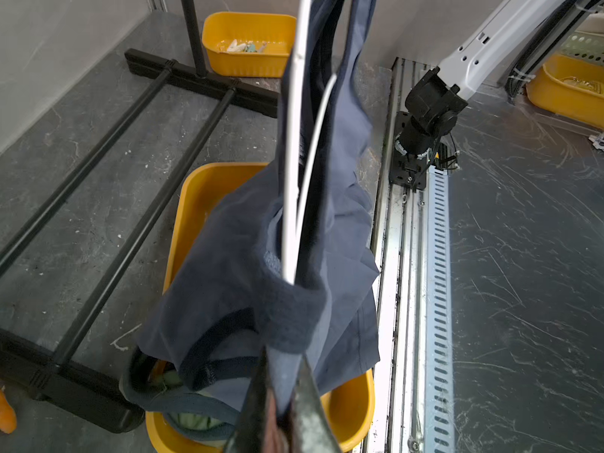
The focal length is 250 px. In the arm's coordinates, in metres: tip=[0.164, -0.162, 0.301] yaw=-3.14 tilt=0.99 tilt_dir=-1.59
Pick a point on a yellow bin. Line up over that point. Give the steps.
Yellow bin: pixel (347, 403)
Where the gripper would land: (276, 369)
Offset right in the image: about 0.086 m
Offset up in the image: about -0.034 m
Image right, in the arm's axes = (cos(yaw), sin(yaw)) = (cos(-3.14), sin(-3.14)) = (-1.000, -0.002)
Image up, in the arm's axes = (-sin(yaw), cos(yaw)) = (0.002, -1.000)
Move = offset right * image right + offset up * image up = 0.086 * (-1.000, -0.002) + (-0.034) * (0.002, -1.000) = (-0.086, 0.034) m
Goal = tip + move = (0.164, -0.162) + (-0.086, 0.034) = (0.078, -0.128) m
Length of the move = sqrt((-0.086)^2 + 0.034^2) = 0.092 m
Lined up already (within 0.02 m)? 0.092 >= 0.02, so no
